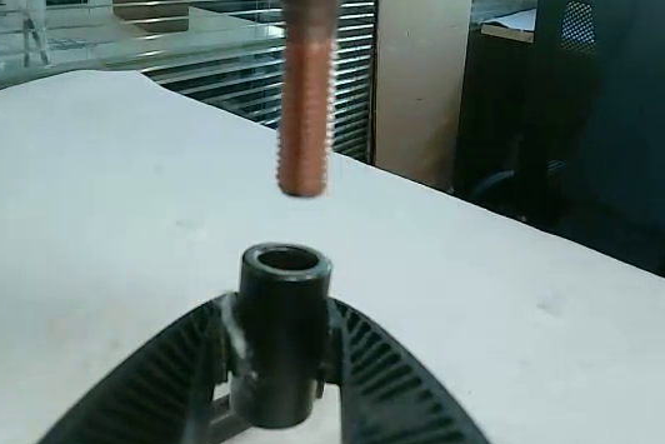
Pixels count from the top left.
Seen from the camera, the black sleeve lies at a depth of 120 mm.
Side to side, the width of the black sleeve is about 22 mm.
